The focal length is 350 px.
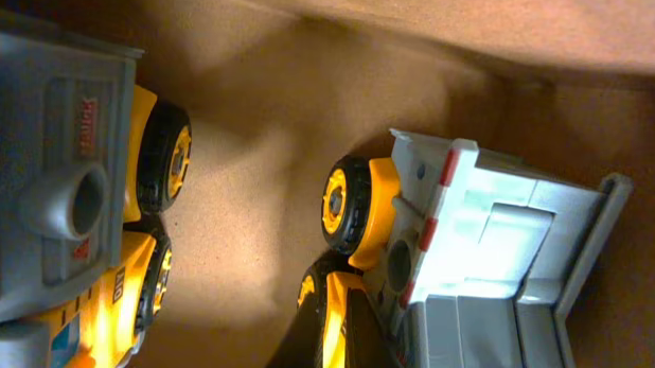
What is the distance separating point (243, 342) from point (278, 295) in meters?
0.027

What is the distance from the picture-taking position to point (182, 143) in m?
0.098

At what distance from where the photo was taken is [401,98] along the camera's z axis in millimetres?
126

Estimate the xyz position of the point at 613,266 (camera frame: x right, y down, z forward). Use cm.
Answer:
(7.3, 2.1, 8.8)

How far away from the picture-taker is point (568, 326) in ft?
0.308

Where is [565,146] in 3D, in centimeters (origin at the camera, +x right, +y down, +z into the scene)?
(7.4, -1.2, 10.7)

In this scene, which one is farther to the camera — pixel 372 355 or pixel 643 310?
pixel 643 310

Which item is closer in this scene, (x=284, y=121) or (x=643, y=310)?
(x=643, y=310)

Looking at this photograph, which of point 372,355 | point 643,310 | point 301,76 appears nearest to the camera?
point 372,355

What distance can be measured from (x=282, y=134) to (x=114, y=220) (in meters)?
0.063

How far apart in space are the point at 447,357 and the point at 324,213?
5.9cm

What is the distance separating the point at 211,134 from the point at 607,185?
0.380ft

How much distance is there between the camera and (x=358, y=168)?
0.104 m

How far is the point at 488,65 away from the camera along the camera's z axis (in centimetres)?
11.7

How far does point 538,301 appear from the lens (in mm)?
86

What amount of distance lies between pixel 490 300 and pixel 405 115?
0.233 feet

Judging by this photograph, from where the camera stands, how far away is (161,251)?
114 millimetres

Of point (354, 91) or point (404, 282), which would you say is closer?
point (404, 282)

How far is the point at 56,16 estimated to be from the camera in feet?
0.333

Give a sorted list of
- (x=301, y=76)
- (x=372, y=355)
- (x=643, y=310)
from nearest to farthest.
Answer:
1. (x=372, y=355)
2. (x=643, y=310)
3. (x=301, y=76)

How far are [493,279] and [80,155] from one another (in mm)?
90

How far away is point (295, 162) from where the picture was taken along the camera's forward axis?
0.420 feet

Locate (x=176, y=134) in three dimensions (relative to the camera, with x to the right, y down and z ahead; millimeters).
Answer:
(-40, -13, 91)
